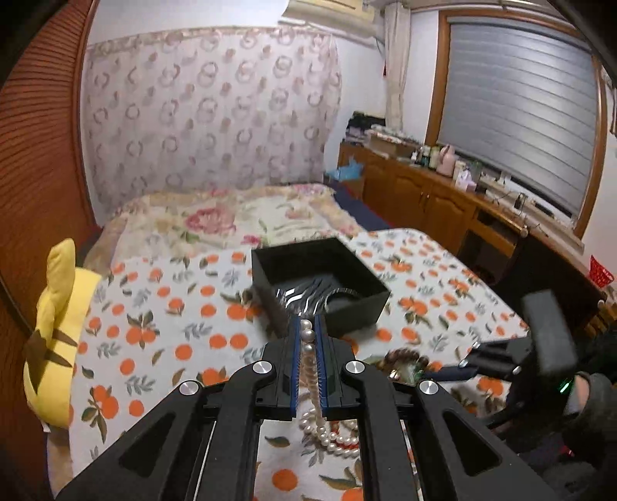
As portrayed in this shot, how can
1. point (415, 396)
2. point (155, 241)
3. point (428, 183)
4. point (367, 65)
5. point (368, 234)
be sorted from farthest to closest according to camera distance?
point (367, 65)
point (428, 183)
point (155, 241)
point (368, 234)
point (415, 396)

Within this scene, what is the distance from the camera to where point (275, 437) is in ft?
0.546

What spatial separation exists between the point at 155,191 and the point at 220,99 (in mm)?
959

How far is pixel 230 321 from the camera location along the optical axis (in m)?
0.268

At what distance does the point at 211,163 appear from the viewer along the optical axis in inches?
70.83

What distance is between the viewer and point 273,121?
1811 millimetres

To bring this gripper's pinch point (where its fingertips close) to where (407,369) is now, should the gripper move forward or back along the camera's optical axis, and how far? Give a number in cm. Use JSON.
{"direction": "forward", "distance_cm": 7.9}

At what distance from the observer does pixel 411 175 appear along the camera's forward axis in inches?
60.30

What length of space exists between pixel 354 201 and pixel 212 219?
0.827 metres

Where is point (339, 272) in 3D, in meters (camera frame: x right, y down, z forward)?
(0.046, 0.015, 0.350)

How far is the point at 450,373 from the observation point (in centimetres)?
18.7

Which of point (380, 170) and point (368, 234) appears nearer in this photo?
point (368, 234)

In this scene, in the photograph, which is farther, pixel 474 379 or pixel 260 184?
pixel 260 184

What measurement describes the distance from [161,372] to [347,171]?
2009mm

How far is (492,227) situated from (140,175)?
260.4 centimetres

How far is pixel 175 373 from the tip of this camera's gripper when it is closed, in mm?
174

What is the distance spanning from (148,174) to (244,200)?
111.2 cm

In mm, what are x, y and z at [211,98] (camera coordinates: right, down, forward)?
(-786, -1335, 1473)

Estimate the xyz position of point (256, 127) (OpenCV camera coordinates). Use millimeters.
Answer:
(-449, -1168, 1786)

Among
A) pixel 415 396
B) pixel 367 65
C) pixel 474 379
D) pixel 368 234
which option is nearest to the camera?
pixel 415 396

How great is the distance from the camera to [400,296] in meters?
0.340

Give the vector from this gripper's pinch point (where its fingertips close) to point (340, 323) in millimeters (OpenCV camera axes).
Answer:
(35, 31, 119)

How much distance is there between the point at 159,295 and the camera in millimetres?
281

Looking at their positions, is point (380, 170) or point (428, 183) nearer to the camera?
point (428, 183)

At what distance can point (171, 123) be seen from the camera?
1440 millimetres

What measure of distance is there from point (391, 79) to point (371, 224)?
1.681 m

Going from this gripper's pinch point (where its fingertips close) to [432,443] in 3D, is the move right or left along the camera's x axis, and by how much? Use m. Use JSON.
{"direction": "right", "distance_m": 0.033}
